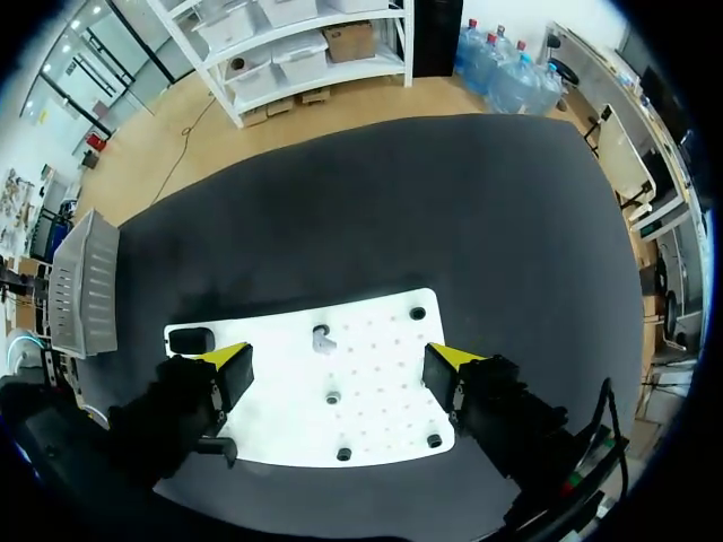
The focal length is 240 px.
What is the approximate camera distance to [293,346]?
19.6 centimetres

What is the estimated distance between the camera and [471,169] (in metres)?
0.217

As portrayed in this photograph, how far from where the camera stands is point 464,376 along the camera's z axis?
6.7 cm

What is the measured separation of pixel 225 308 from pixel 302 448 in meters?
0.160

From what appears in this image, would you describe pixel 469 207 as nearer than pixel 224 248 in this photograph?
Yes

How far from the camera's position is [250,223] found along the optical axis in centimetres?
24.0

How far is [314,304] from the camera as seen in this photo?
0.689 feet

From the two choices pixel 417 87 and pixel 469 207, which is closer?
pixel 469 207

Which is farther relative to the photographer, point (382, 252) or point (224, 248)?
point (224, 248)

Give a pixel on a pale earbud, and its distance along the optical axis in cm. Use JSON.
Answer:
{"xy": [321, 335], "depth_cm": 16.5}

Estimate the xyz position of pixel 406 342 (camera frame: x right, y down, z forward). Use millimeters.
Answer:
(49, 65, 184)

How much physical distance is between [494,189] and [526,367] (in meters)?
0.185

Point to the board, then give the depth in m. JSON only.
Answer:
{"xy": [384, 361], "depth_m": 0.183}

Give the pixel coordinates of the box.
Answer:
(89, 282)

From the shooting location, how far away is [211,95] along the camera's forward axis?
1.543 m

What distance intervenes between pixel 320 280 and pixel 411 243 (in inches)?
3.50

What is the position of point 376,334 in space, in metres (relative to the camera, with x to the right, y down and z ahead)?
(0.025, 0.059, 0.189)

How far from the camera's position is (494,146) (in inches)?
8.65

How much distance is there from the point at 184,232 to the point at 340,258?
8.18 inches

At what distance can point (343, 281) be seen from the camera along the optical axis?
0.211m
